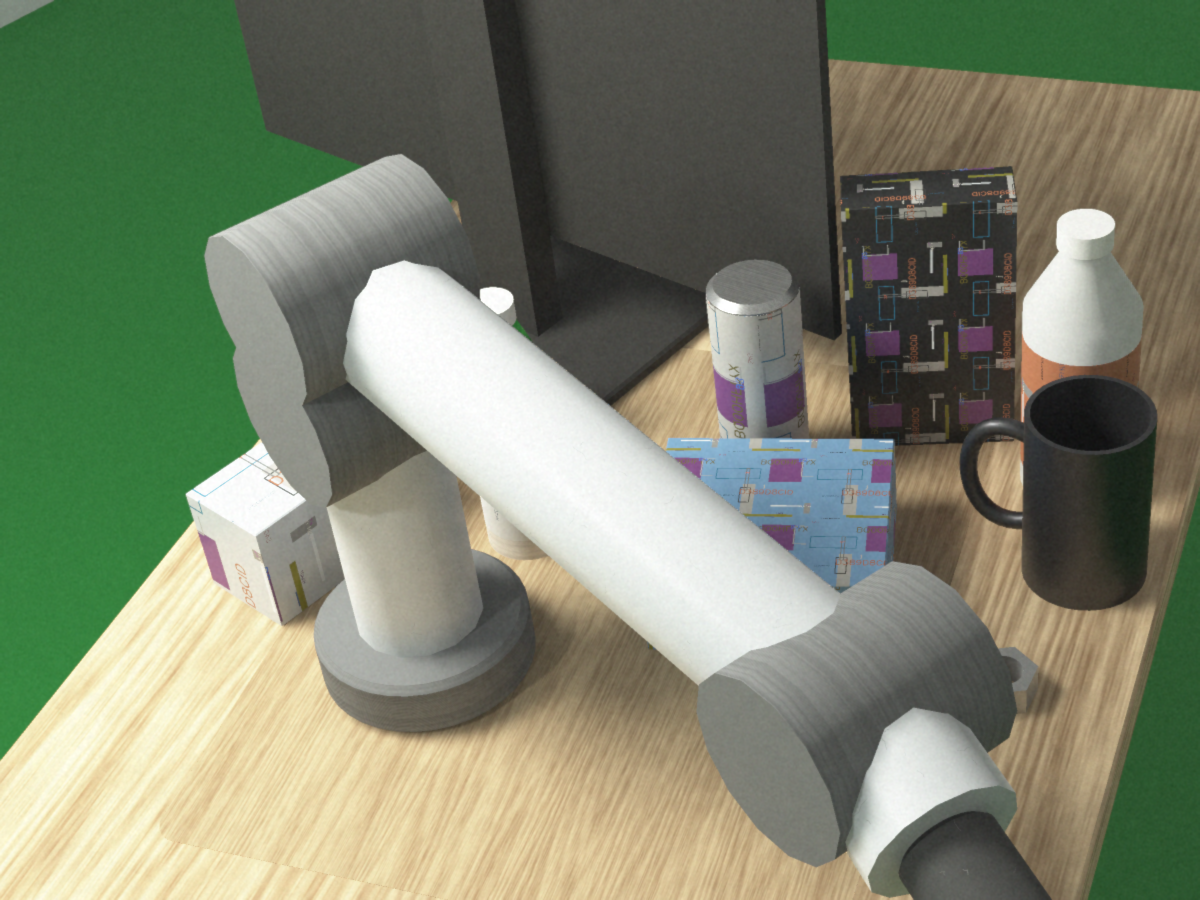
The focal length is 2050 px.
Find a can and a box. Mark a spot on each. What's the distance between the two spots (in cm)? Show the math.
Can: pixel (758, 351), depth ≈ 115.5 cm
Box: pixel (930, 302), depth ≈ 117.2 cm
Gap across the image ≈ 10.4 cm
Depth gap = 117.2 - 115.5 = 1.7 cm
Distance = sqrt(gap across the image^2 + depth gap^2) = sqrt(10.4^2 + 1.7^2) = 10.5 cm
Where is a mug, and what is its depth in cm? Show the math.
Location: (1077, 490)
Edges: (1047, 601), (1062, 378)
Size in pixels = sqrt((1062 - 1047)^2 + (601 - 378)^2) = 224 px
Physical size ≈ 12.2 cm
Distance = focal length * physical size / size in pixels = 2050 * 12.2 / 224 = 111.7 cm
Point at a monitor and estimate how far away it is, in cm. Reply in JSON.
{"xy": [583, 148], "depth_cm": 126.1}
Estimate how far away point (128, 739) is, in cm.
112.0
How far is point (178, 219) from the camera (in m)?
2.87
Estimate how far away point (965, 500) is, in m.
1.19
